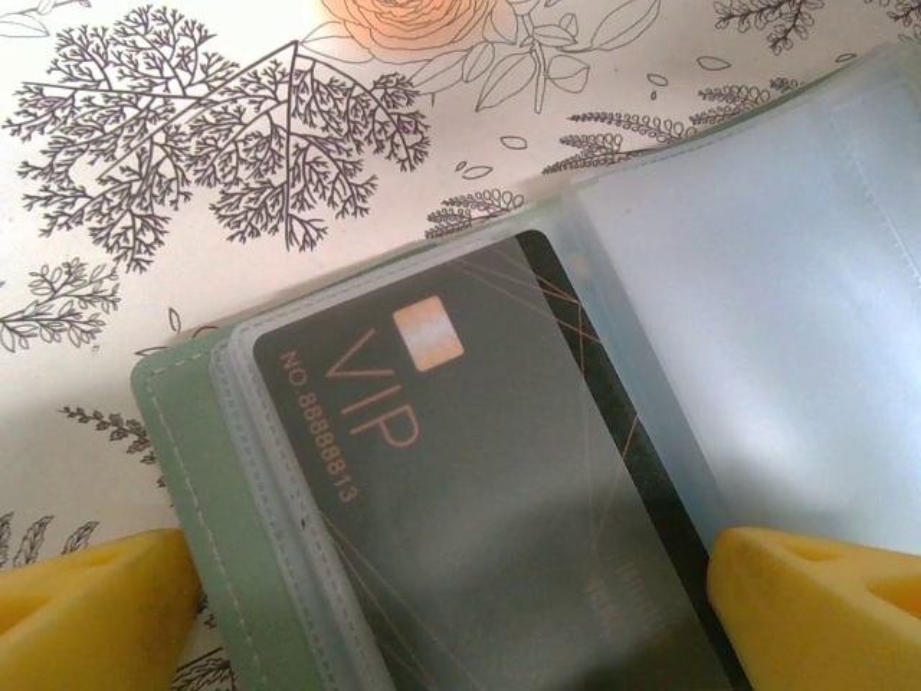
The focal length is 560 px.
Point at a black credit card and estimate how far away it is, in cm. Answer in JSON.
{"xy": [513, 533], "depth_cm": 8.8}
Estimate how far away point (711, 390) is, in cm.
9.6
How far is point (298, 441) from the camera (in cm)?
9.0
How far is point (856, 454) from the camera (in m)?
0.096
